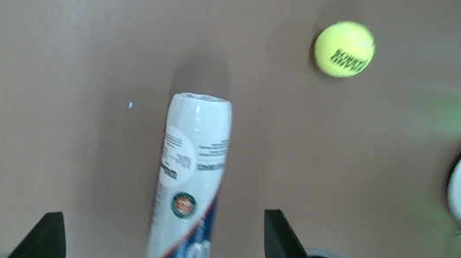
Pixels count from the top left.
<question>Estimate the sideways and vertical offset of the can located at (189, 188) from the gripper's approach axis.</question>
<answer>Right 1.6 centimetres, then down 6.7 centimetres</answer>
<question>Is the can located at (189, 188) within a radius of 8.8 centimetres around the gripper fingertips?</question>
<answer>No</answer>
